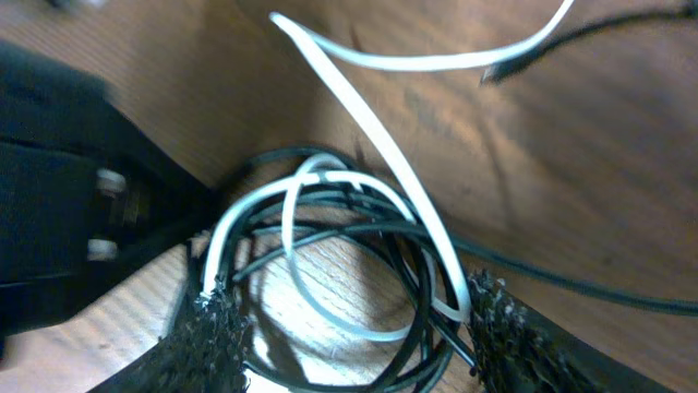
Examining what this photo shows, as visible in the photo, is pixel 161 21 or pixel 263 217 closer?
pixel 263 217

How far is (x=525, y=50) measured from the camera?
0.170m

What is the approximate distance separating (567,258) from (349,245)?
9.5 cm

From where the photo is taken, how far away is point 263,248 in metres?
0.169

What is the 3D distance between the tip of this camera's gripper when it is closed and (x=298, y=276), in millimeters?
70

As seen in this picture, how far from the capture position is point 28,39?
208 mm

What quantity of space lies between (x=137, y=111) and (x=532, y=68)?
204 mm

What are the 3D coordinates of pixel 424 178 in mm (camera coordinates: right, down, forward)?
(37, -8, 165)

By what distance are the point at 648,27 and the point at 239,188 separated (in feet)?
0.684

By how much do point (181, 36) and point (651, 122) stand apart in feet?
0.781

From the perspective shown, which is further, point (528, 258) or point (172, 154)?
point (172, 154)

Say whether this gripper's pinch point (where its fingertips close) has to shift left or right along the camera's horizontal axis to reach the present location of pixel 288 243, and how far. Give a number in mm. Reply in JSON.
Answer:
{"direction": "left", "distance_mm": 25}

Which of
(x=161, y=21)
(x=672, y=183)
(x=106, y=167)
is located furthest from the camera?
(x=161, y=21)

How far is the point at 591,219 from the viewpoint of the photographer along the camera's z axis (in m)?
0.153

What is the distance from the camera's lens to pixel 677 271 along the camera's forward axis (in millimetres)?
145

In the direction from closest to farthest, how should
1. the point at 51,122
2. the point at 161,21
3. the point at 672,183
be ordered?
the point at 51,122, the point at 672,183, the point at 161,21

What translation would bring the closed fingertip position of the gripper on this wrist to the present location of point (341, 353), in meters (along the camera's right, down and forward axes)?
(-0.002, 0.035, 0.061)

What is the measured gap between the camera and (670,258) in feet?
0.481

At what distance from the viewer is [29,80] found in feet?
0.241

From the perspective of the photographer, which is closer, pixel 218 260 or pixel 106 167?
pixel 106 167

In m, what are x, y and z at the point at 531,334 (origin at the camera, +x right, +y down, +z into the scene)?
(0.038, 0.029, 0.073)

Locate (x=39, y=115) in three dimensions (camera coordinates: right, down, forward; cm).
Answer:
(-6.5, -1.7, 7.5)

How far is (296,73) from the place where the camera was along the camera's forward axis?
183 mm

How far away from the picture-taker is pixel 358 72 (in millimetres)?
178

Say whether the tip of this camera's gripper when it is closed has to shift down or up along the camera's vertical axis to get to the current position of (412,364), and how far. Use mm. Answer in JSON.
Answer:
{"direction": "down", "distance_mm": 37}

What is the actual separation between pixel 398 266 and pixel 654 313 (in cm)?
10.6

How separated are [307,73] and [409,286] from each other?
4.56 inches
